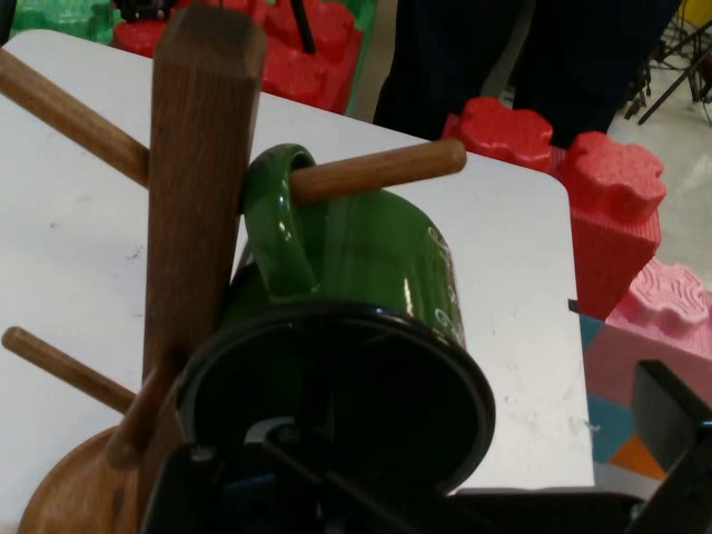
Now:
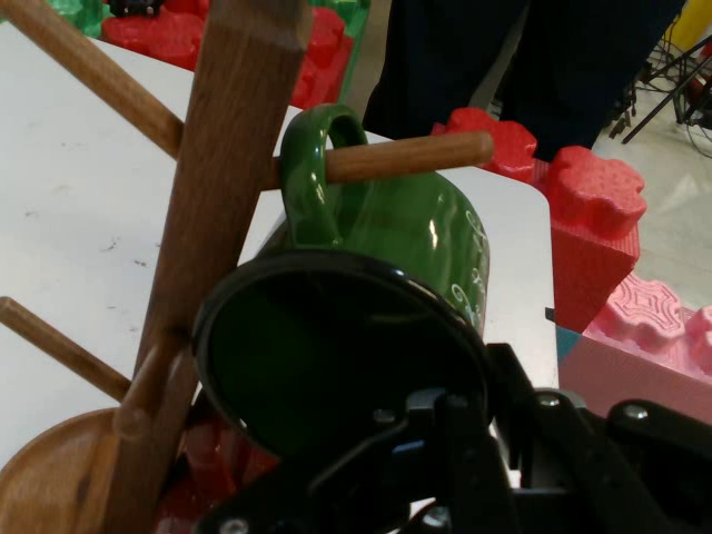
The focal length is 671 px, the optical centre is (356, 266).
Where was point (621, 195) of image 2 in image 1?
[640, 180]
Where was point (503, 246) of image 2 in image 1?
[523, 239]
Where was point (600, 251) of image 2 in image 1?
[620, 239]
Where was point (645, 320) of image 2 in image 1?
[668, 306]
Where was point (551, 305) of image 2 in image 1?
[573, 296]
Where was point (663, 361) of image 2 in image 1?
[688, 346]
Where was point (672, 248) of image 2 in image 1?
[692, 229]
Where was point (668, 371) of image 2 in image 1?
[692, 355]
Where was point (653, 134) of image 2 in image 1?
[669, 113]
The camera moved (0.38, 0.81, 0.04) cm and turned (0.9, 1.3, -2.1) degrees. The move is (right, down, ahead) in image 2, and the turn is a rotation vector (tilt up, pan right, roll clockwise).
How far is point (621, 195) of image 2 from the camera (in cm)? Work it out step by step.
Match in image 1: (640, 180)
Lens distortion: small
Without the rotation = (640, 180) rotated by (-0.9, -1.3, 2.1) degrees = (624, 202)
Parallax in y = 202 - 195 = 7 px, too small to triangulate
Depth: about 82.5 cm
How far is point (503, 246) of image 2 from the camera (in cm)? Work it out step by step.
Match in image 1: (523, 239)
Lens distortion: small
Without the rotation = (523, 239) rotated by (-0.9, -1.3, 2.1) degrees = (508, 255)
Parallax in y = 255 - 246 = 9 px, too small to triangulate
Depth: about 63.1 cm
